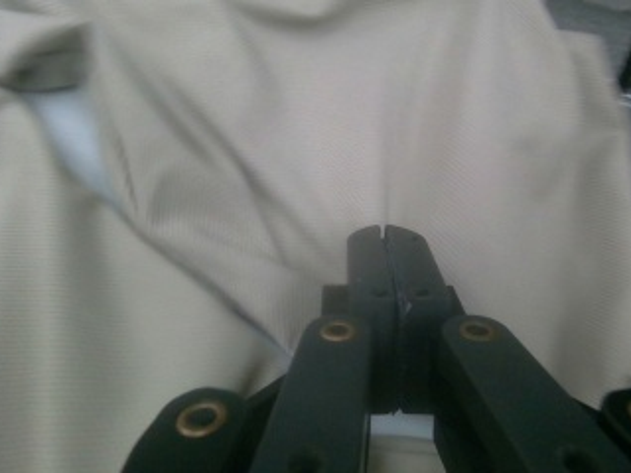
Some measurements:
* **the spot at [77, 83] z-depth:** 12.6 cm
* **the spot at [77, 66] or the spot at [560, 278] in front:** the spot at [560, 278]
* **distance the spot at [570, 213] to the spot at [560, 278]:** 2.4 cm
* **the spot at [513, 259] camera range:** 10.1 cm
* **3D dist the spot at [77, 83] to the spot at [513, 312]:** 13.3 cm
* **estimated 3D distance, the spot at [513, 259] to the spot at [77, 66]:** 13.1 cm
